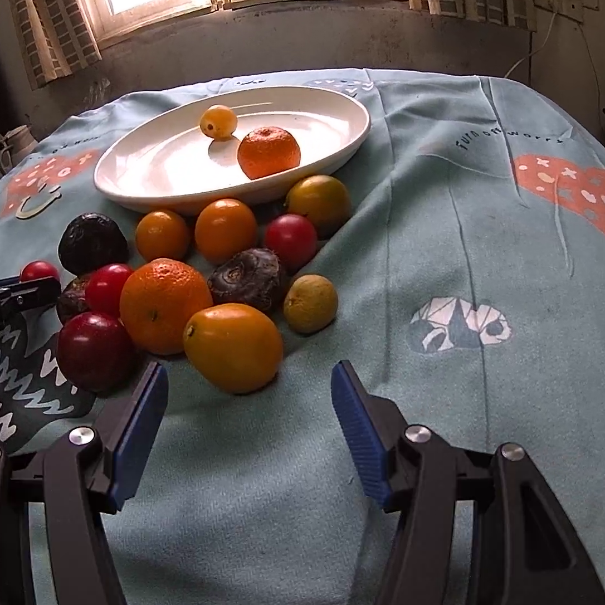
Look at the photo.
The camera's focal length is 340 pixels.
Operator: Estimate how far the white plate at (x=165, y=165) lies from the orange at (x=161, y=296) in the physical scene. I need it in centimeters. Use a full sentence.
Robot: The 3D distance between the orange at (x=161, y=296) and the white plate at (x=165, y=165) comes to 21.9 cm.
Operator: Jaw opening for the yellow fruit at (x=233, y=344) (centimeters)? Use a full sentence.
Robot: The yellow fruit at (x=233, y=344) is approximately 4.2 cm in width.
